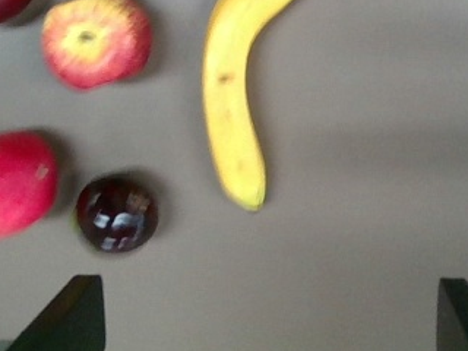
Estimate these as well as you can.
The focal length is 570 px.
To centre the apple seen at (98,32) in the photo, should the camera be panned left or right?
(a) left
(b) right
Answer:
a
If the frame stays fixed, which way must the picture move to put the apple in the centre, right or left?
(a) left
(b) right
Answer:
b
